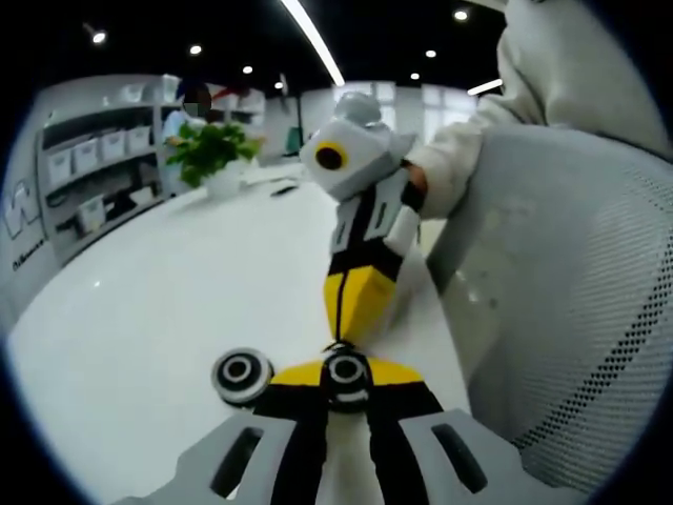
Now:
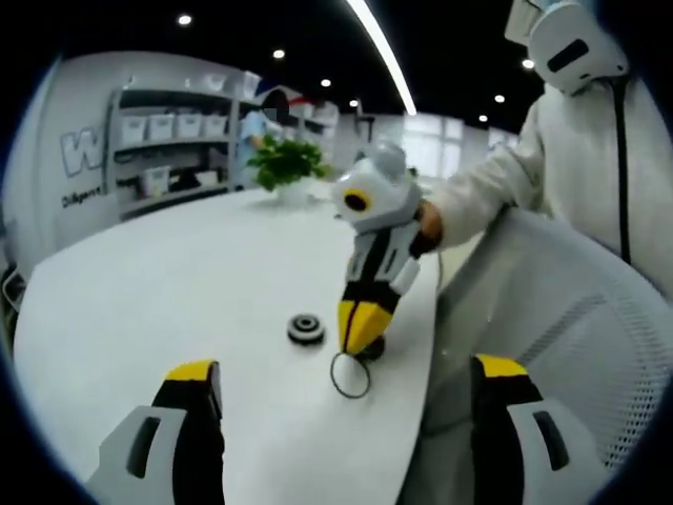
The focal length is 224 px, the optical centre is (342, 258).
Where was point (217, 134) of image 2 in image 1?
[142, 146]
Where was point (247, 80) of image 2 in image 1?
[166, 83]
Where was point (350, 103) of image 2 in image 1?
[275, 86]
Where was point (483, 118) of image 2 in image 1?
[415, 76]
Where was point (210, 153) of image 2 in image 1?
[141, 168]
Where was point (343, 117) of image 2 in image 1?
[269, 101]
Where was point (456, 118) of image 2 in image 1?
[387, 81]
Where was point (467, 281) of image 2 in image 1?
[465, 234]
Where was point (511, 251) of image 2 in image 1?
[526, 181]
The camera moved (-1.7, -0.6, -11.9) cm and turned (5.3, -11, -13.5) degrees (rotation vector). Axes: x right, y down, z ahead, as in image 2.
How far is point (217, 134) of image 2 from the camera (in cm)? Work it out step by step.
Same point in image 1: (142, 146)
Lens distortion: too large to triangulate
Depth: about 185.0 cm
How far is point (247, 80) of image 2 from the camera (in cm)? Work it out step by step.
Same point in image 1: (166, 83)
Lens distortion: too large to triangulate
Depth: about 193.5 cm
